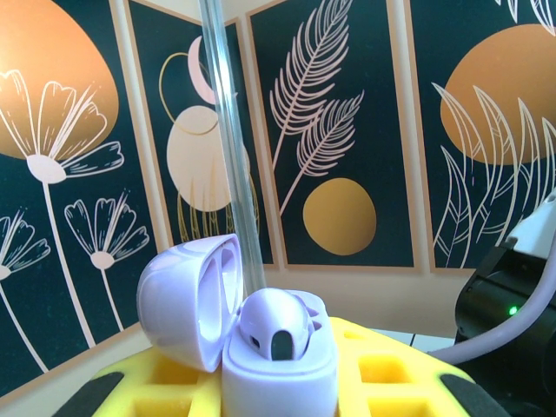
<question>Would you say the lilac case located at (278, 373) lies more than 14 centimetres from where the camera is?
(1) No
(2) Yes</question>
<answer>1</answer>
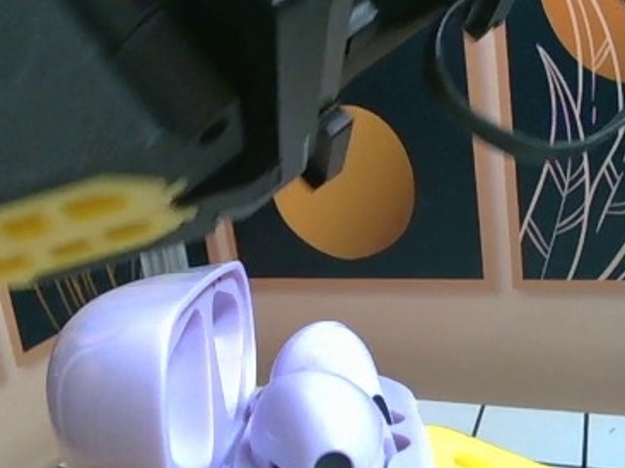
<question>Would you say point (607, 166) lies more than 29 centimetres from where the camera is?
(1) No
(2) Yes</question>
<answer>2</answer>
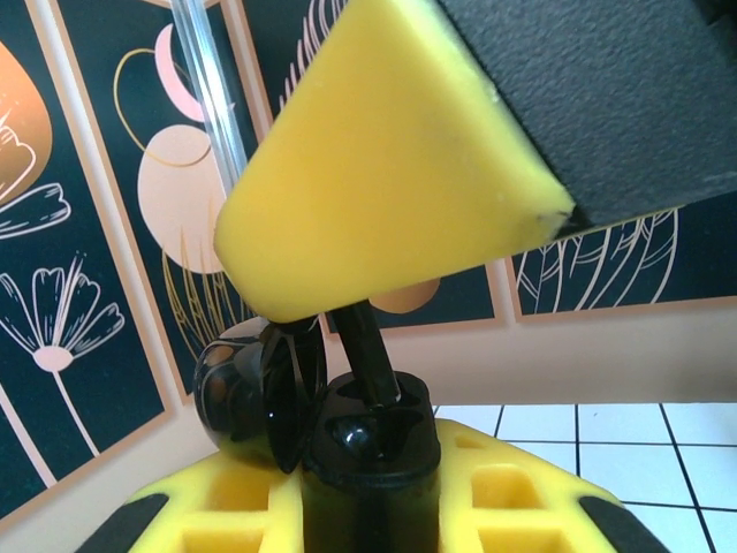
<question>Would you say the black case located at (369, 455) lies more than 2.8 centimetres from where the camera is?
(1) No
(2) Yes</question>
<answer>2</answer>
